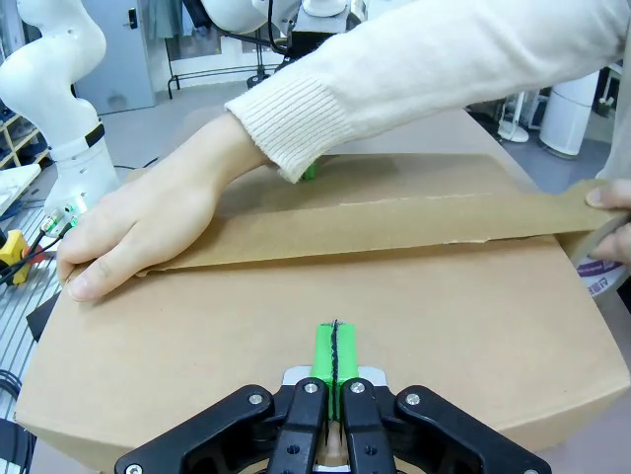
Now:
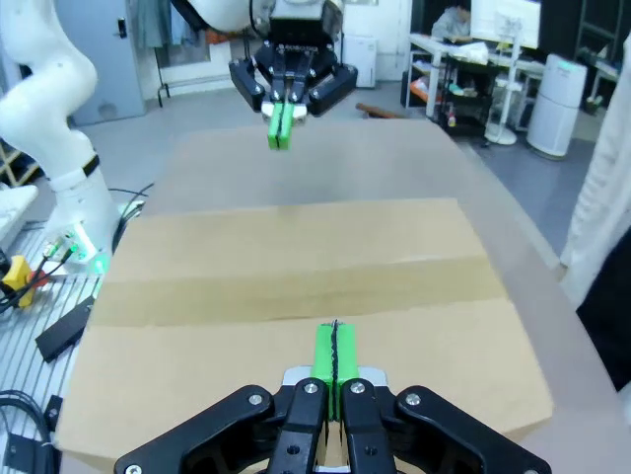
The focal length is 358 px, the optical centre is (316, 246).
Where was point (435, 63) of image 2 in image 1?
hidden
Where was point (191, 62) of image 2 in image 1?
[202, 55]
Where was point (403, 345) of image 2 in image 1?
[452, 302]
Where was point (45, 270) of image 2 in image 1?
[42, 244]
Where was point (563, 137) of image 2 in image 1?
[576, 136]
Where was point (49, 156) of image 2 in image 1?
[52, 122]
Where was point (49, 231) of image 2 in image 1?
[49, 205]
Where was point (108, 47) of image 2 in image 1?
[119, 38]
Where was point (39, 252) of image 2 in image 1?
[38, 227]
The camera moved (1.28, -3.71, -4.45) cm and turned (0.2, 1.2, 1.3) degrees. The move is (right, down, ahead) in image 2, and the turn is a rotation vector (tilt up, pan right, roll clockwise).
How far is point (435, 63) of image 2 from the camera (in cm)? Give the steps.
Same point in image 1: hidden, so can't triangulate
Depth ≈ 241.7 cm
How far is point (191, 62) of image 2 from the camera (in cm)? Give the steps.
Same point in image 1: (202, 55)
Lens distortion: too large to triangulate
Depth ≈ 347.3 cm
